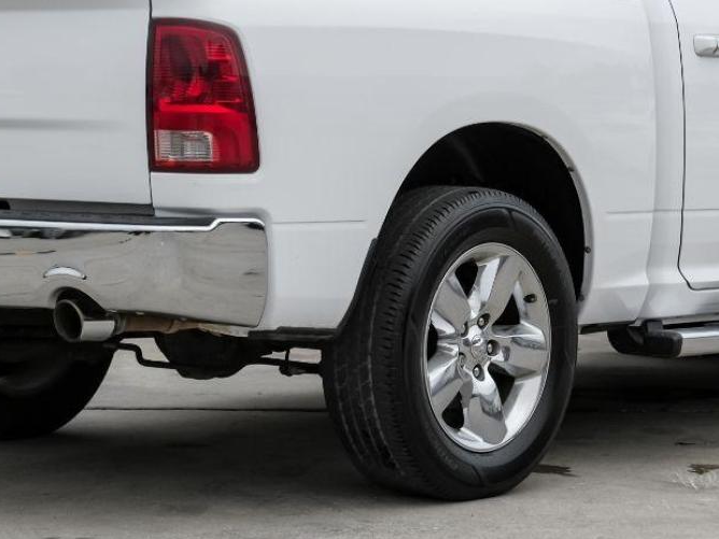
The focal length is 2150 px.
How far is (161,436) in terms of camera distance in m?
7.48

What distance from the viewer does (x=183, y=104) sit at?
17.6ft

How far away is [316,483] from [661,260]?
1.27 meters

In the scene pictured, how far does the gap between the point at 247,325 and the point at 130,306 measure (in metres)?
0.30

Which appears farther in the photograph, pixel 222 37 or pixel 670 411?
pixel 670 411

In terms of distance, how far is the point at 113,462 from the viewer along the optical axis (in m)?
6.95

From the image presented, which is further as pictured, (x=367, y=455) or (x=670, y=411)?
(x=670, y=411)

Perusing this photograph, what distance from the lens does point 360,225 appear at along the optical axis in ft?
18.6

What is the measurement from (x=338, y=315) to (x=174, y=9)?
92cm

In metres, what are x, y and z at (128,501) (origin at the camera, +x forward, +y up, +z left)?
(6.27, -0.67, 0.66)

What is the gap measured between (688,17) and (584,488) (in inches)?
58.9

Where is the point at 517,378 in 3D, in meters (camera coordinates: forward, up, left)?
(6.27, -0.32, -0.46)

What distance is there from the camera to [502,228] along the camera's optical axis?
604cm

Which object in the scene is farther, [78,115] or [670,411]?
[670,411]

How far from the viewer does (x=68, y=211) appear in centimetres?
555

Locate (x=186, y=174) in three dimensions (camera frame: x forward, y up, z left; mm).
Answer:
(5387, 237, 431)

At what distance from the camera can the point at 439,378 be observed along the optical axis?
5.99m

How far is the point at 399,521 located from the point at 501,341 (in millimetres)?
617

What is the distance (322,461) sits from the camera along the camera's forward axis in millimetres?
6916

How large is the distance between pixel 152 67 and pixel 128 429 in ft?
8.29

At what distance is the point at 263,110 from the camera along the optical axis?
5.40m
